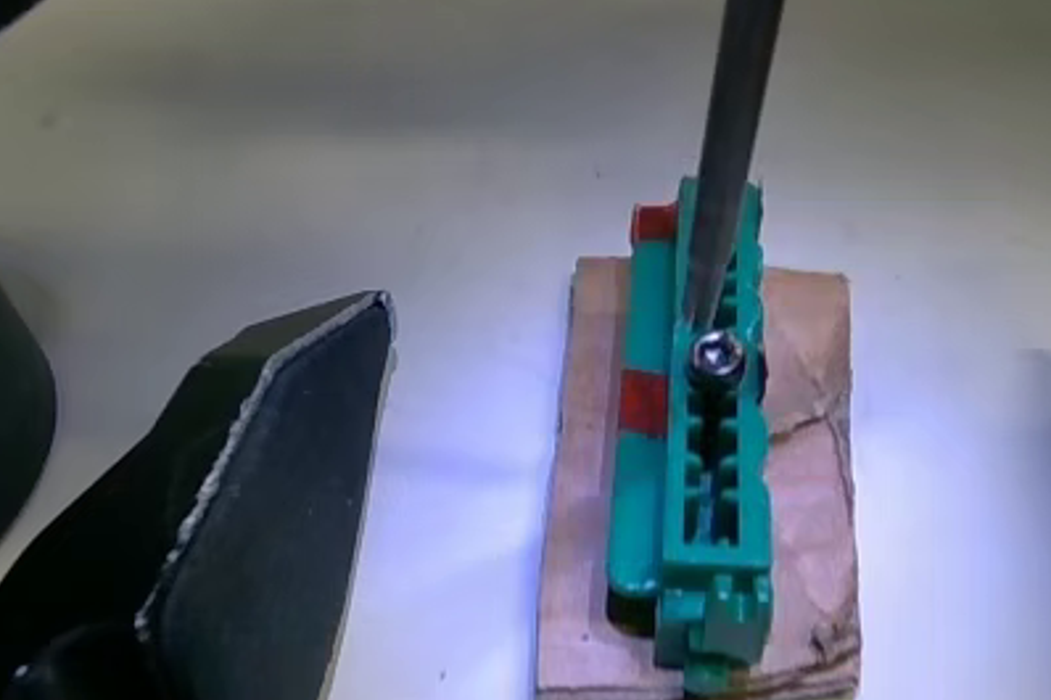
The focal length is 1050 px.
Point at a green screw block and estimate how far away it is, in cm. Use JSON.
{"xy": [690, 561], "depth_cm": 7.7}
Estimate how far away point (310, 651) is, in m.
0.08
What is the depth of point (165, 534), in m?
0.06
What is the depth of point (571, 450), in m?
0.10
